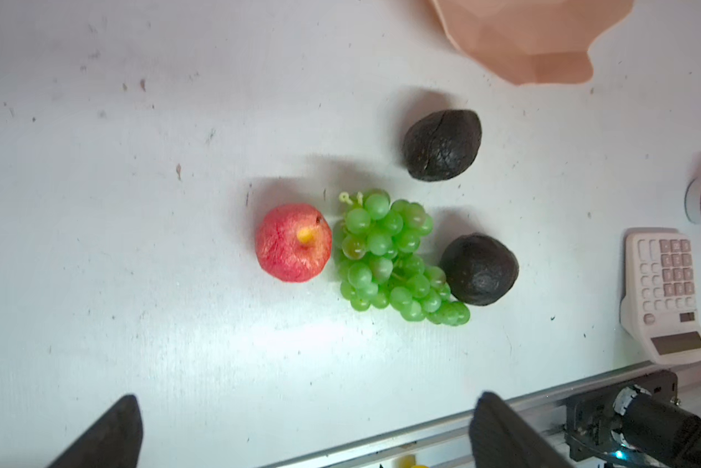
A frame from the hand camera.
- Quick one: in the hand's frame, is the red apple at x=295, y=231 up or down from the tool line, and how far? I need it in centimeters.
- down: 5 cm
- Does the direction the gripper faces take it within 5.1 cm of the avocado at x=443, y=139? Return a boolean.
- false
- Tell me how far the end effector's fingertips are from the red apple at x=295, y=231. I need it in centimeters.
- 18 cm
